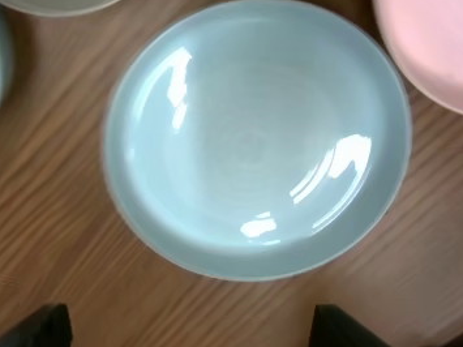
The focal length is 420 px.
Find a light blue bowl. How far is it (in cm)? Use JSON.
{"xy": [257, 144], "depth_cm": 27.6}
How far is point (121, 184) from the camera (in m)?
0.290
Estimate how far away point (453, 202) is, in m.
0.289
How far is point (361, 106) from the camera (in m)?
0.261
